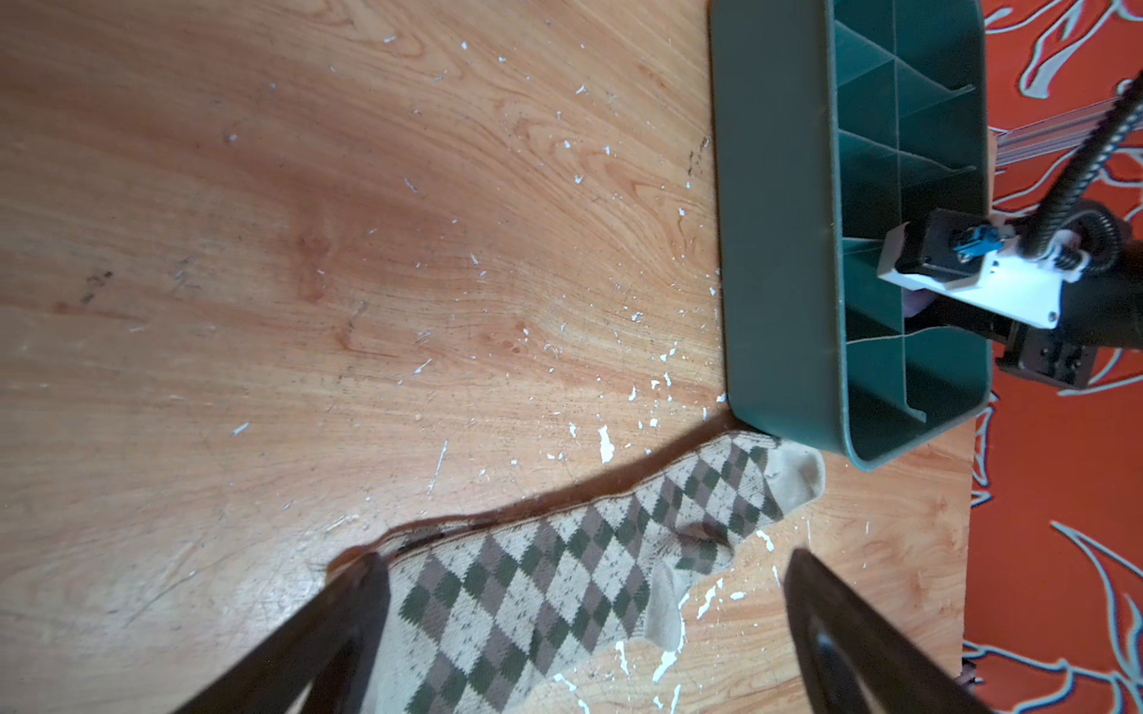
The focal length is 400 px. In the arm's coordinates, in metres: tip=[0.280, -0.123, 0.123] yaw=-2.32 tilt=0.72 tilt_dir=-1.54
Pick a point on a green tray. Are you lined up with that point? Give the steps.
Green tray: at (827, 95)
Going straight down, the gripper lands at: (450, 465)
Error right in the picture ≈ 0.168 m
Error up in the picture ≈ 0.173 m
Picture right, in the arm's axes = (cos(yaw), sin(yaw)) = (cos(-2.32), sin(-2.32)) = (-0.681, -0.732)
Picture up, in the arm's axes = (-sin(yaw), cos(yaw)) = (0.732, -0.681)
Move = error right × picture right + error up × picture up = 0.168 × (-0.681, -0.732) + 0.173 × (0.732, -0.681) = (0.012, -0.241) m
New position = tip + move = (0.280, -0.123) + (0.012, -0.241) = (0.292, -0.364) m
Distance to move = √(0.012² + (-0.241)²) = 0.241 m
Lined up (within 0.02 m)? 0.241 ≥ 0.02, so no
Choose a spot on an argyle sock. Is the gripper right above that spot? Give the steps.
Argyle sock: at (514, 598)
Going straight down, the gripper lands at: (450, 465)
Error right in the picture ≈ 0.029 m
Error up in the picture ≈ -0.063 m
Picture right, in the arm's axes = (cos(yaw), sin(yaw)) = (cos(-2.32), sin(-2.32)) = (-0.681, -0.732)
Picture up, in the arm's axes = (-sin(yaw), cos(yaw)) = (0.732, -0.681)
Move = error right × picture right + error up × picture up = 0.029 × (-0.681, -0.732) + (-0.063) × (0.732, -0.681) = (-0.066, 0.022) m
New position = tip + move = (0.280, -0.123) + (-0.066, 0.022) = (0.214, -0.101) m
Distance to move = √((-0.066)² + 0.022²) = 0.070 m
Lined up (within 0.02 m)? 0.070 ≥ 0.02, so no
